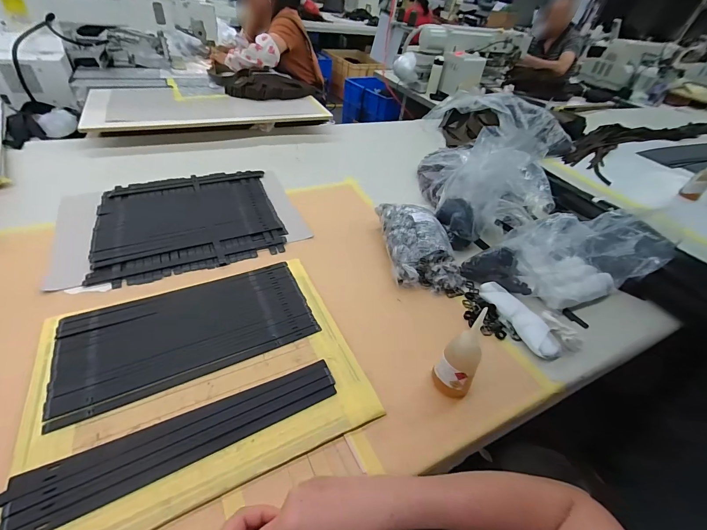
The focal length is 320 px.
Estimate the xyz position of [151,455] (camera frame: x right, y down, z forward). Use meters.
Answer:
(-0.268, 0.254, 0.426)

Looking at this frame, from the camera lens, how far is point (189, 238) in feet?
2.46

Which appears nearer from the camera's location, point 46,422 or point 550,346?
point 46,422

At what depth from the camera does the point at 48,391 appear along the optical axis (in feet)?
1.53

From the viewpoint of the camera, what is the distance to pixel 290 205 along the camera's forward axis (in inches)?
35.88

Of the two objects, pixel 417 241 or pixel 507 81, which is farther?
pixel 507 81

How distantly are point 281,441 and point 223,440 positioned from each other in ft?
0.26

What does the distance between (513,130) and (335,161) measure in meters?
0.81

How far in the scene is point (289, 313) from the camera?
24.56 inches

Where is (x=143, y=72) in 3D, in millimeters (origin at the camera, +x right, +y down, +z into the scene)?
(-915, -842, 1399)

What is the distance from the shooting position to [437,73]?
2227 millimetres

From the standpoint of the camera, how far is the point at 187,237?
74.9 cm

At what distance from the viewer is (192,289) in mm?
651

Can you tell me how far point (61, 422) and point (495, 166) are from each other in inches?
38.33

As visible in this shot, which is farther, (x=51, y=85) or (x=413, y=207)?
(x=51, y=85)

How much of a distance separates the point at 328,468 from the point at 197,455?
0.18m

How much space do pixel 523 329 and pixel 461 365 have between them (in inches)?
8.98

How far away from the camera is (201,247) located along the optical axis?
28.89 inches

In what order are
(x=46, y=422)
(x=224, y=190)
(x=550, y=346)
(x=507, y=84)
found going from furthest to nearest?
(x=507, y=84), (x=224, y=190), (x=550, y=346), (x=46, y=422)

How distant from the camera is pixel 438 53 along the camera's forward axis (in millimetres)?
2194

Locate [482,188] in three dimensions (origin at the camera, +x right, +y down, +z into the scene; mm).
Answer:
(329, -196, 816)

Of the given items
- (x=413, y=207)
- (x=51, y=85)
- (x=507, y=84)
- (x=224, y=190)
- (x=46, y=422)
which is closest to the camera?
(x=46, y=422)

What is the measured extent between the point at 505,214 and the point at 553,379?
1.465ft
